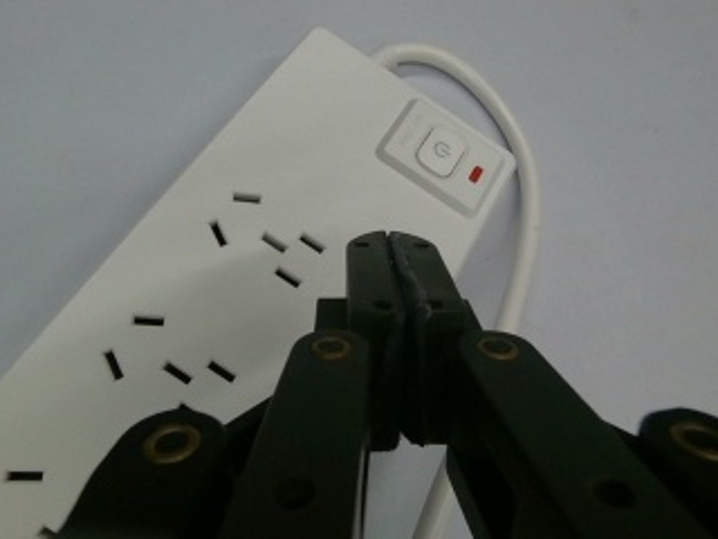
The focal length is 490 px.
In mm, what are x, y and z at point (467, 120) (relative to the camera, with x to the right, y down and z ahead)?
(45, -62, 203)

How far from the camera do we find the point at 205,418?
0.207 ft

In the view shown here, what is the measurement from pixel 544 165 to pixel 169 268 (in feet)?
0.510

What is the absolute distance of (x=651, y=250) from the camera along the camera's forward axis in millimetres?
206

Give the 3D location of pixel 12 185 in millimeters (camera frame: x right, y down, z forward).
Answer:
(-112, -27, 155)

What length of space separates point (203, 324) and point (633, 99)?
0.220 meters

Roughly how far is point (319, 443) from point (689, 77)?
0.279 meters

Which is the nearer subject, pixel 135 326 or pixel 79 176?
pixel 135 326

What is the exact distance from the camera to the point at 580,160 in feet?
0.693

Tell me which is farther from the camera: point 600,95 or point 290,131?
point 600,95

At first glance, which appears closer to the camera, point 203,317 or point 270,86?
point 203,317

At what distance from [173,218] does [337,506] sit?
0.361 feet

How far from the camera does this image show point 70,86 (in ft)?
0.557

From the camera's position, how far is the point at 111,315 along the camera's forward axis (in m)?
0.127

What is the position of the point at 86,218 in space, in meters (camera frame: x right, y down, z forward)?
(-0.089, -0.017, 0.158)

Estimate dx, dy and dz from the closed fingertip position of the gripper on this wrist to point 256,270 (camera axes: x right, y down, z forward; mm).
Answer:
(-38, -2, 28)

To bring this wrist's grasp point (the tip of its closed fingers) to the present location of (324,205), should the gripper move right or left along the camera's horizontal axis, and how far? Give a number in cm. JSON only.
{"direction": "left", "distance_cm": 2.0}

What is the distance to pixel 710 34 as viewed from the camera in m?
0.258

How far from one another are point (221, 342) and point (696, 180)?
22.2cm

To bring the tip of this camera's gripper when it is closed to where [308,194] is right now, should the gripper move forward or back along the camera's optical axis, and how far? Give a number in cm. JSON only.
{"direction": "forward", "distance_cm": 3.8}

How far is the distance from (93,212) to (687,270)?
0.233 meters

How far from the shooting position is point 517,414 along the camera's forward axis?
6.2 cm

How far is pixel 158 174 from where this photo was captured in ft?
0.549

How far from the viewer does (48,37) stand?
17.3cm

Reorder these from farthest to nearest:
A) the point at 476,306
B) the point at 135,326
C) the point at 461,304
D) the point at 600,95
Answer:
the point at 600,95 → the point at 476,306 → the point at 135,326 → the point at 461,304

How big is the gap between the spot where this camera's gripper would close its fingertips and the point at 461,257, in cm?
5.0

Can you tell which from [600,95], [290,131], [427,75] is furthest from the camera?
[600,95]
